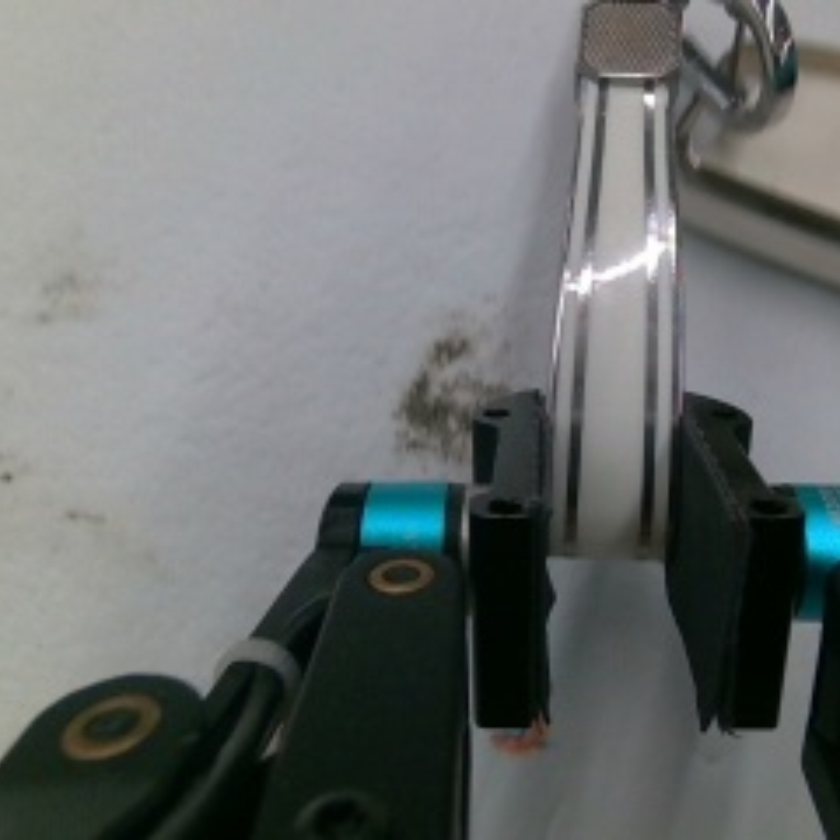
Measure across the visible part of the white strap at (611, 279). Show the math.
Physical span ~ 1.6 cm
Endpoints: (562, 279), (681, 280)
Apparent span = sqrt((681 - 562)**2 + (280 - 279)**2) = 119 px
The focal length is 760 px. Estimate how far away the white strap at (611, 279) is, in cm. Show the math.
Depth = focal length * physical span / apparent span = 760 * 1.6 / 119 = 10.2 cm
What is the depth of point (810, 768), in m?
0.078
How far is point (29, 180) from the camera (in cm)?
14.3
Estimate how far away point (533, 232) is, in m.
0.138
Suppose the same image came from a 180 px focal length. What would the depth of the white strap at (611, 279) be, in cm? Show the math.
Depth = focal length * physical span / apparent span = 180 * 1.6 / 119 = 2.4 cm
